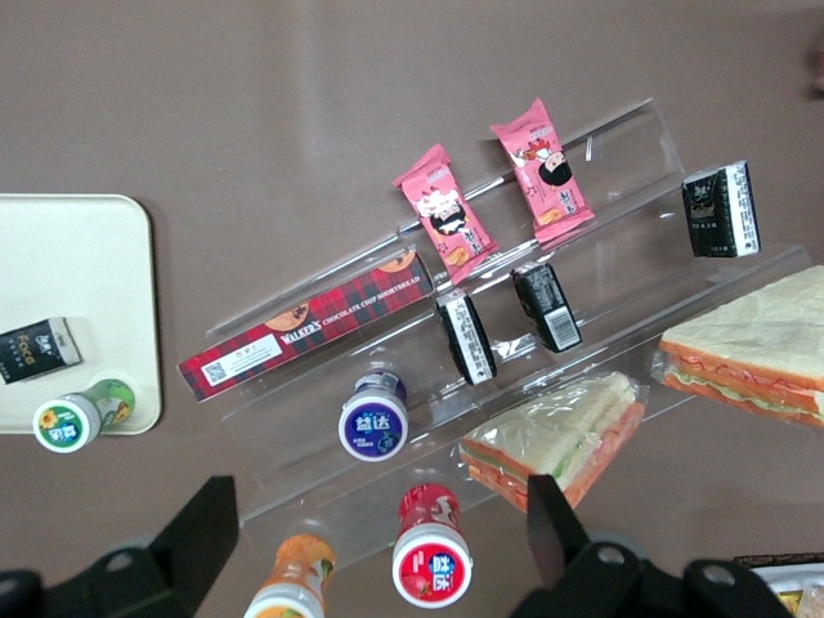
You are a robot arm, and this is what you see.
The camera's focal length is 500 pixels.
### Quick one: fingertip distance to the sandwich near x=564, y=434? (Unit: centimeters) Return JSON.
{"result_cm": 21.6}

